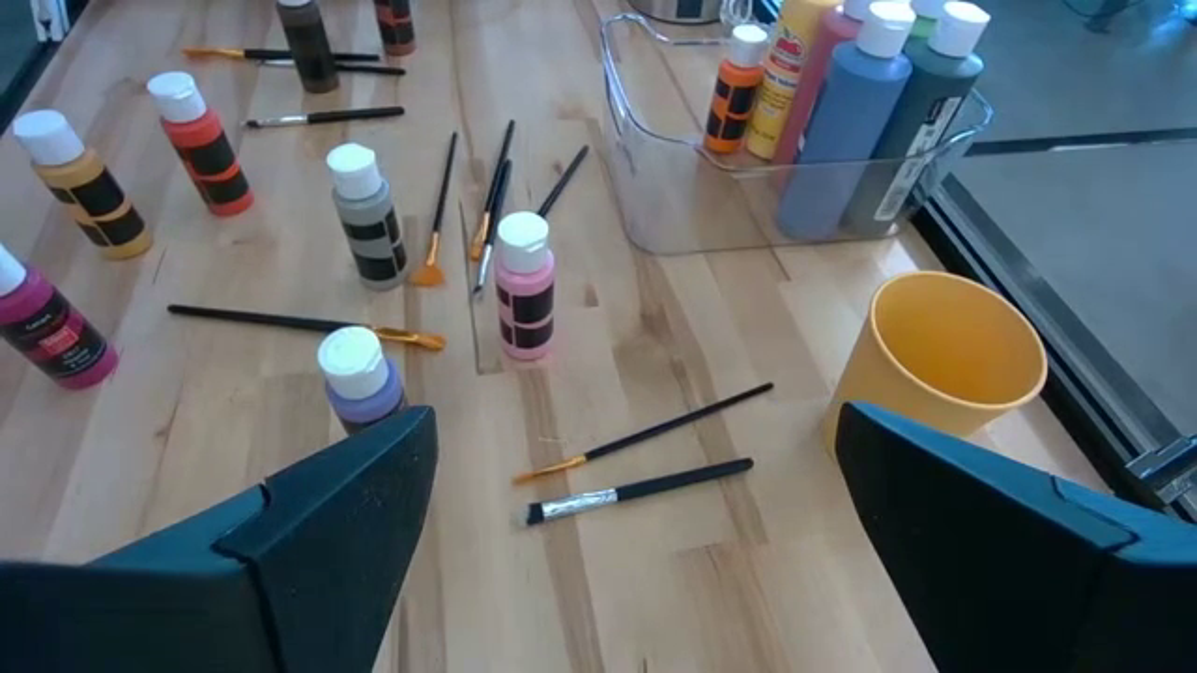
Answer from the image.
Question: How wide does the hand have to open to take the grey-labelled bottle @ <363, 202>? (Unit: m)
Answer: Around 0.031 m, I'd say.

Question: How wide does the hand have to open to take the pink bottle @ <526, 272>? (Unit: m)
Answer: Around 0.031 m, I'd say.

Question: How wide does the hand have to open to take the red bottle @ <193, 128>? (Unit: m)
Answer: Around 0.032 m, I'd say.

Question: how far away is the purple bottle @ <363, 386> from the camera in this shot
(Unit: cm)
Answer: The purple bottle @ <363, 386> sits about 26.8 cm away.

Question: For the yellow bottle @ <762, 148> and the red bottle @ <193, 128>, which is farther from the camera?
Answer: The yellow bottle sits farther back.

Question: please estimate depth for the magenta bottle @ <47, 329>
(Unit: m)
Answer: It's roughly 0.322 m from the lens.

